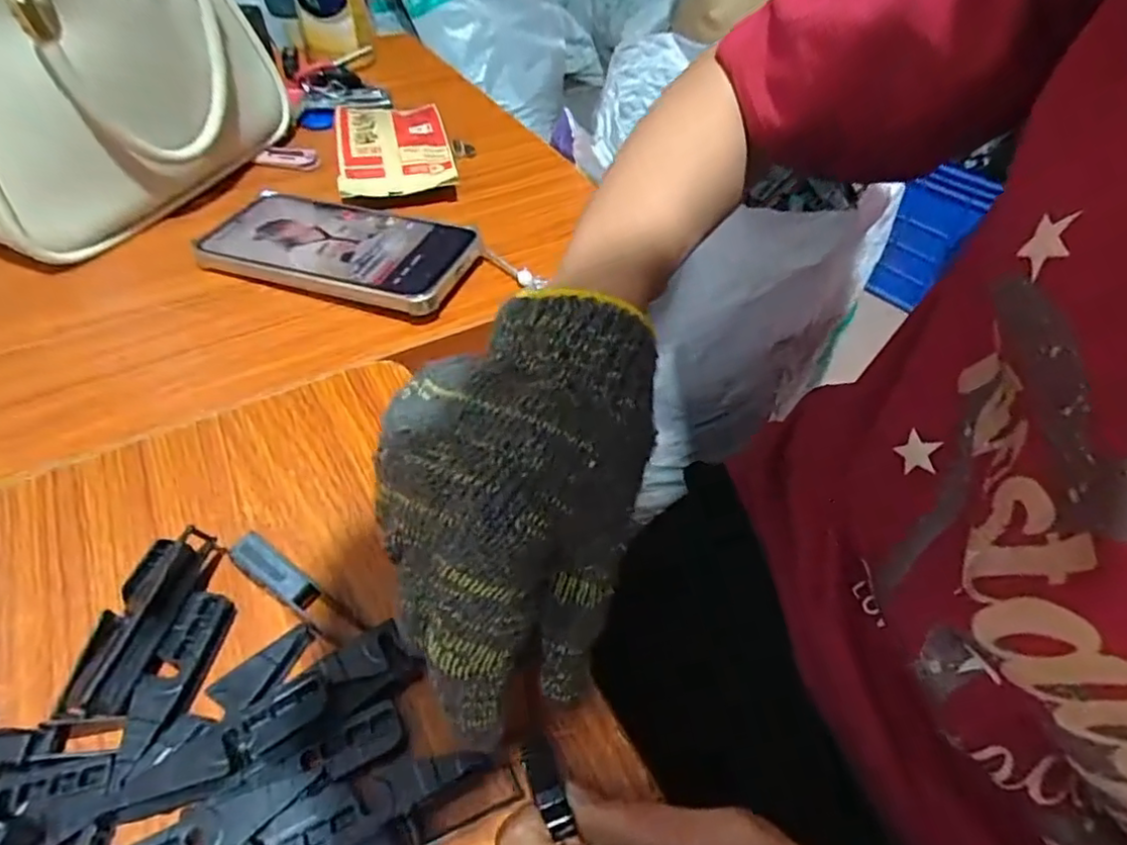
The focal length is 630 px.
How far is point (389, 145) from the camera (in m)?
0.470
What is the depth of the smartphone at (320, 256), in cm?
39.5
